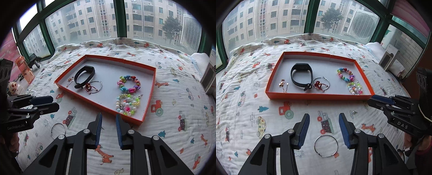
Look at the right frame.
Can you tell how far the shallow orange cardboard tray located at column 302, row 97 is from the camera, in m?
0.184 m

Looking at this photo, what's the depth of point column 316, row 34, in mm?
396 mm

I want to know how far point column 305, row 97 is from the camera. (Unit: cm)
18.7 cm

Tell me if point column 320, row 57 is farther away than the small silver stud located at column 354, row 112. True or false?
true

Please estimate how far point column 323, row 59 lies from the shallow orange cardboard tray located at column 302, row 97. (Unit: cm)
20.0 cm

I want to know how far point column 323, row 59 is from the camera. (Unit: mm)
314 mm

